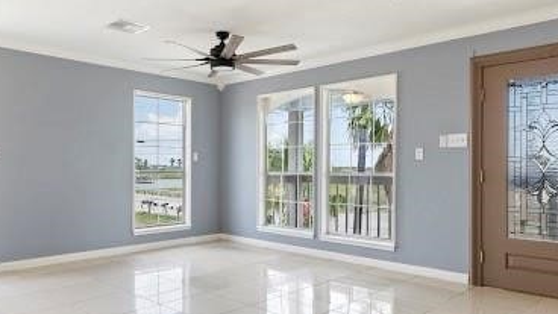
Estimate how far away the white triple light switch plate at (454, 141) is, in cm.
471.5
